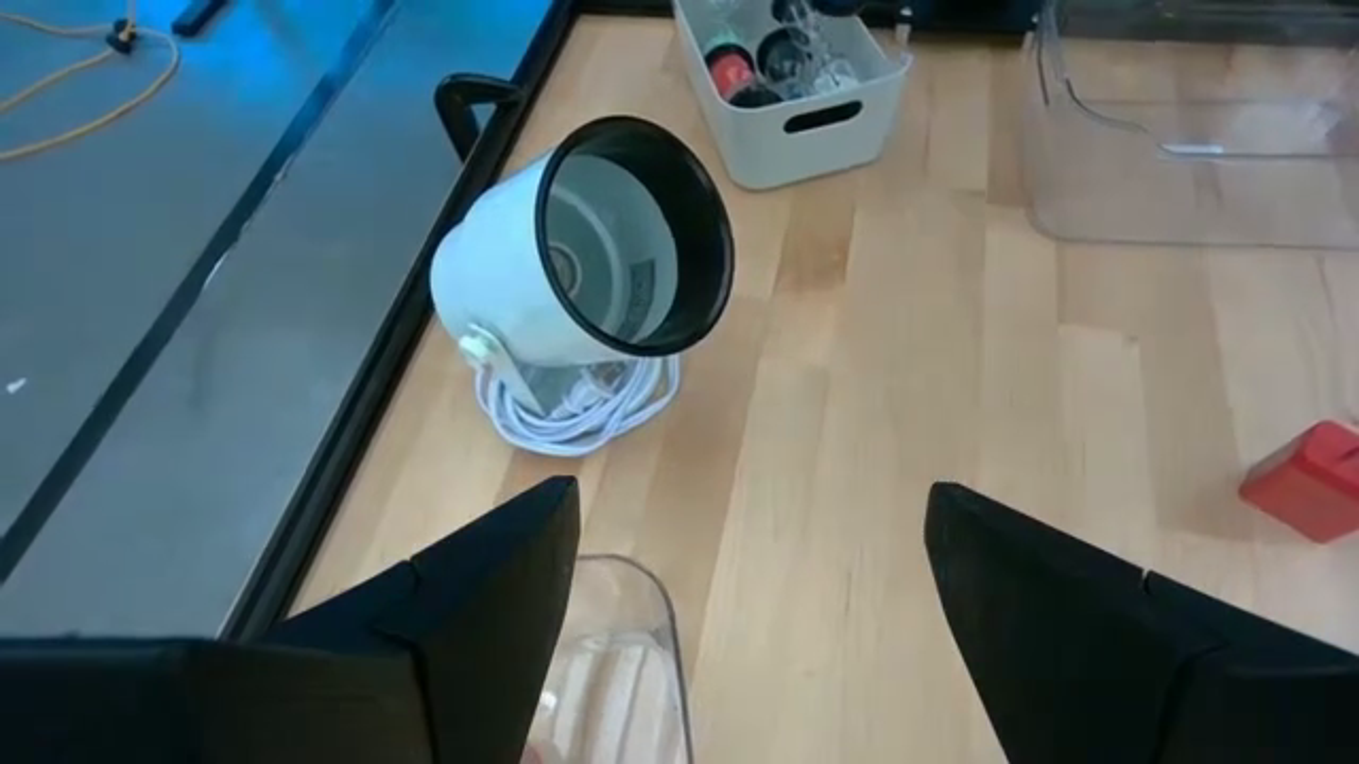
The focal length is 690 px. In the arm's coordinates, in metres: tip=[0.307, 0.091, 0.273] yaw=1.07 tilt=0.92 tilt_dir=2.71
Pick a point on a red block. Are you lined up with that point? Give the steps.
Red block: at (1300, 487)
Going straight down, the gripper lands at: (757, 726)
Gap right in the picture ≈ 0.281 m
Gap up in the picture ≈ 0.103 m
Picture right, in the arm's axes = (cos(yaw), sin(yaw)) = (cos(1.07), sin(1.07)) = (0.480, 0.877)
Picture up, in the arm's axes = (-sin(yaw), cos(yaw)) = (-0.877, 0.480)
Move = gap right * picture right + gap up * picture up = 0.281 * (0.480, 0.877) + 0.103 * (-0.877, 0.480) = (0.045, 0.296) m
New position = tip + move = (0.307, 0.091) + (0.045, 0.296) = (0.352, 0.387) m
Distance to move = sqrt(0.045^2 + 0.296^2) = 0.299 m
Lined up (within 0.02 m)? 0.299 >= 0.02, so no
